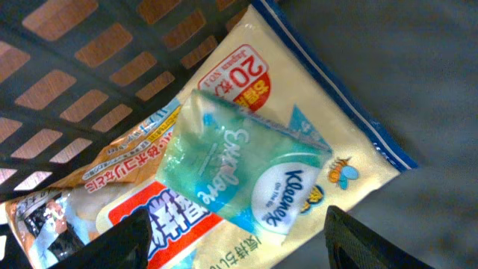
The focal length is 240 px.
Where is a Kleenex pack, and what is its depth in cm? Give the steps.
Location: (246, 172)
Edges: (173, 135), (307, 198)
Size in pixels = sqrt((307 - 173)**2 + (198 - 135)**2) = 148 px
Actual size ~ 7.1 cm
Distance = focal length * actual size / size in pixels = 240 * 7.1 / 148 = 11.5 cm
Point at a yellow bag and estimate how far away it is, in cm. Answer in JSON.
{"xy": [357, 140], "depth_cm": 13.8}
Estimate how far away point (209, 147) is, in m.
0.116
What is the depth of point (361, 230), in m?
0.072
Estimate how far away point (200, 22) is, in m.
0.136
